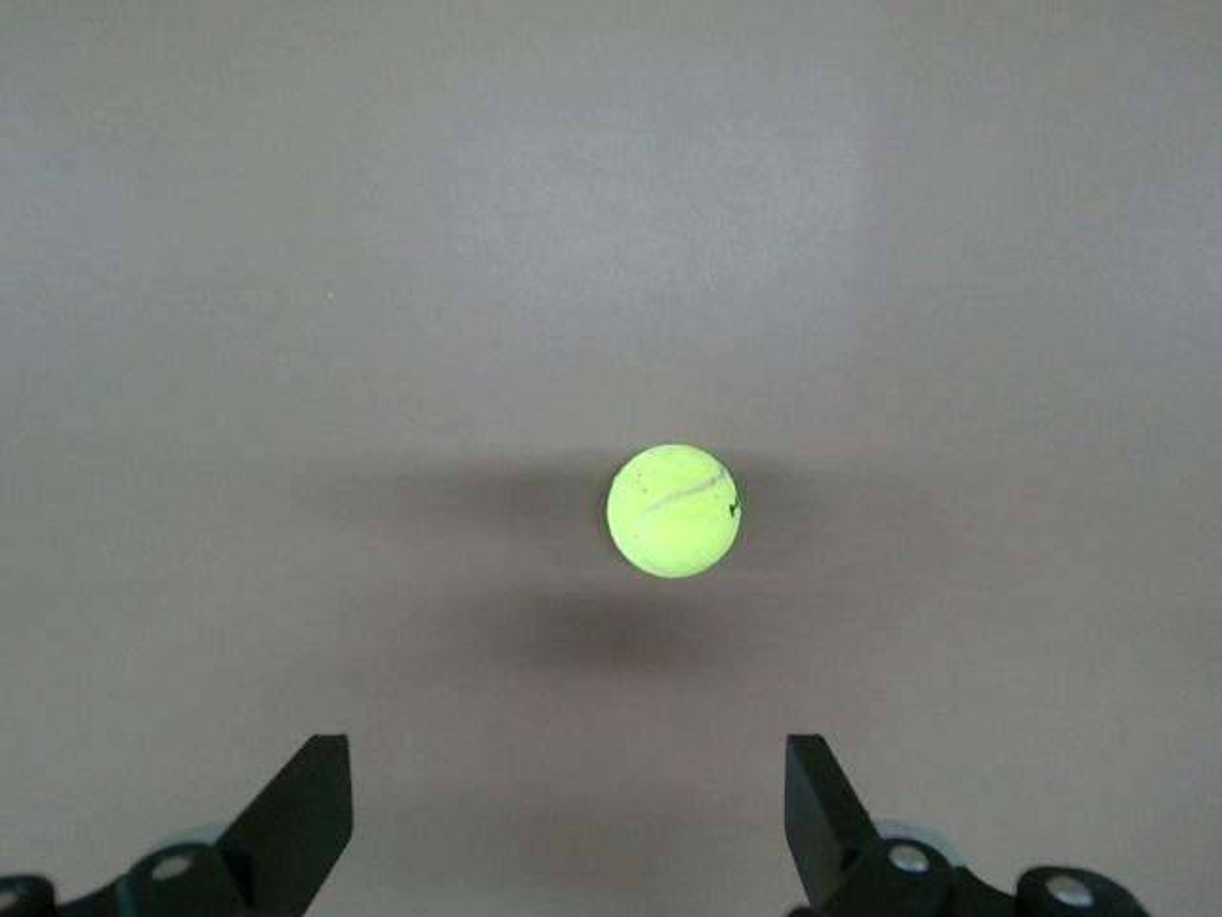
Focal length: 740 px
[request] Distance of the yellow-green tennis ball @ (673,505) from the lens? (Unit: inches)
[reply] About 13.2 inches from the camera.
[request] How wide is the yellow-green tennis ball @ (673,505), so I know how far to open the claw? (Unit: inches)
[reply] 2.4 inches wide.
